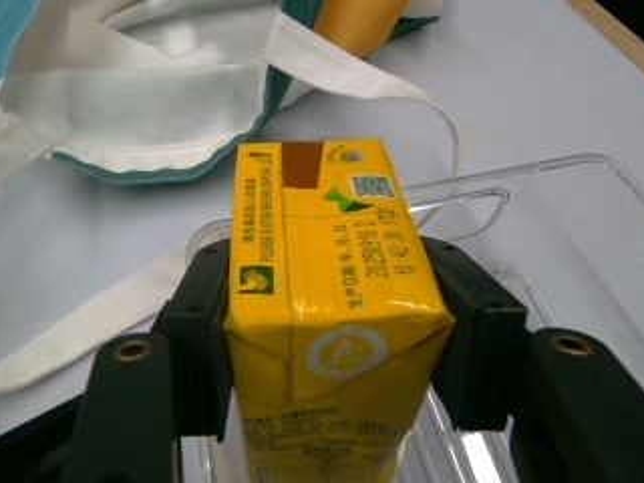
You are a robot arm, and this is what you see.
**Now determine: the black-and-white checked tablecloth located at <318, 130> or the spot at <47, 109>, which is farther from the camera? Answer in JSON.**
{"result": null}

